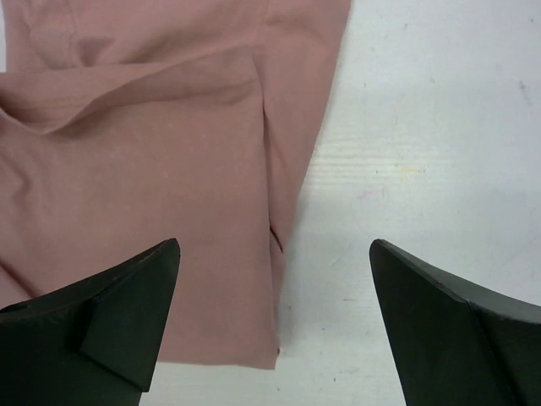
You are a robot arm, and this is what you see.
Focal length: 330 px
Prompt: How far left or right should I steer the arm to line up with the cloth at <161, 120>, in inches?
Response: 3.4 left

Prompt: how far do the fingers have to go forward to get to the cloth at <161, 120>
Report lengths in inches.
Response: 5.0

